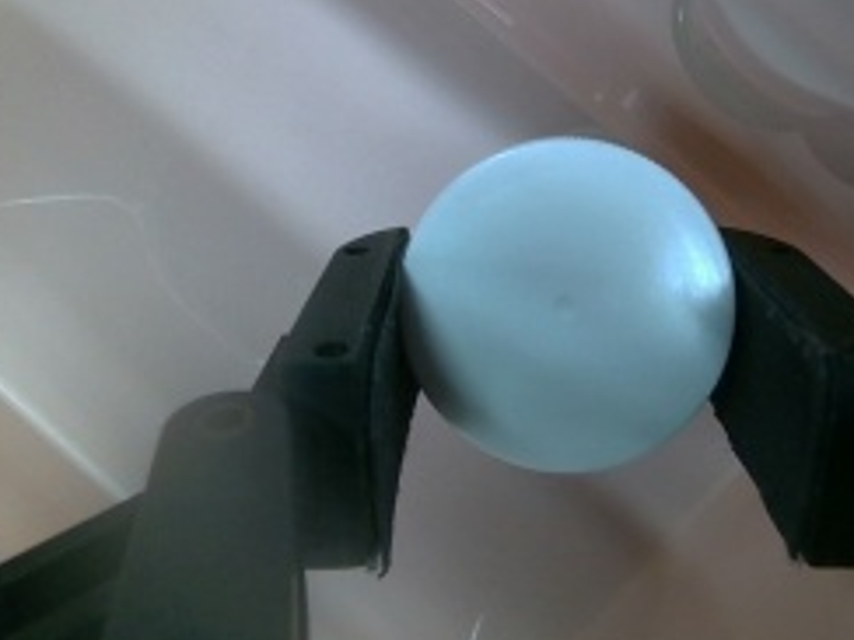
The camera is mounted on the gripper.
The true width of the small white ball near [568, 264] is 3.9 cm.
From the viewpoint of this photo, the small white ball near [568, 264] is 8.9 cm away.
